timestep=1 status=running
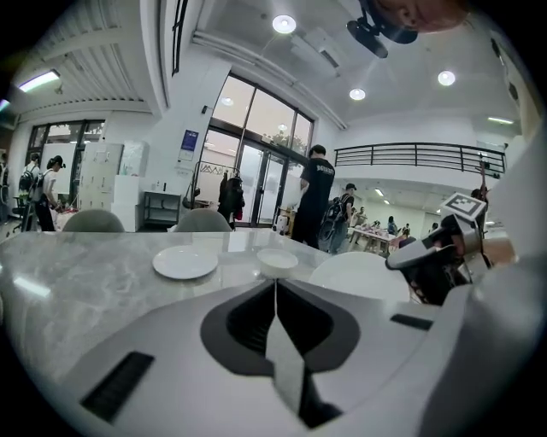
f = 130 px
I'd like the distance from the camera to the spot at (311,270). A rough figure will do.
Around 0.4 metres.
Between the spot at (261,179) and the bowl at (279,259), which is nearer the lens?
The bowl at (279,259) is nearer the lens.
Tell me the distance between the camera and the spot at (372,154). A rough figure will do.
Estimated at 3.6 metres.
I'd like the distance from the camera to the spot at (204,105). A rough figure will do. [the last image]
Roughly 2.2 metres.
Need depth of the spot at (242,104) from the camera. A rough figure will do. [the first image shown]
Close to 2.8 metres.
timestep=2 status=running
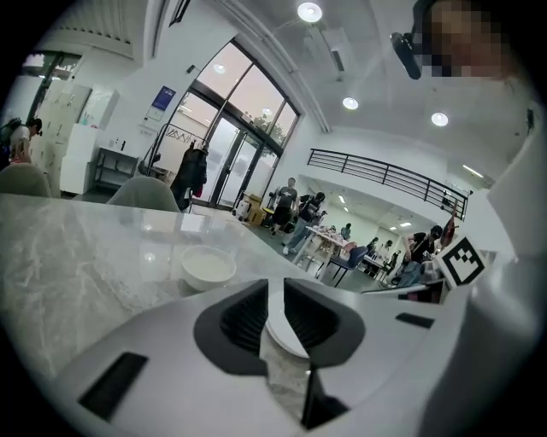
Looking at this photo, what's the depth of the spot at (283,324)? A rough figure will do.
Roughly 0.2 metres.
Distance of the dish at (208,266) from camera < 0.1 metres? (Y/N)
N
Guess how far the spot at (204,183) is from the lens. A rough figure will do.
2.4 metres from the camera.
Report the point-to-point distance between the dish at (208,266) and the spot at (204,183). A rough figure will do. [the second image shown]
About 2.7 metres, straight-line.
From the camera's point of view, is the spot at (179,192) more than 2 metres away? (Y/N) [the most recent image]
N
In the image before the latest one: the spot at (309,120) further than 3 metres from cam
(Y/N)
Y
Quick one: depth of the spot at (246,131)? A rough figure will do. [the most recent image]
Roughly 3.2 metres.
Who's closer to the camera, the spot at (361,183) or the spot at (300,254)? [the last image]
Pretty sure it's the spot at (300,254).
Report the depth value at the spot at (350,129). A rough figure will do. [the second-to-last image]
It's about 4.3 metres away.
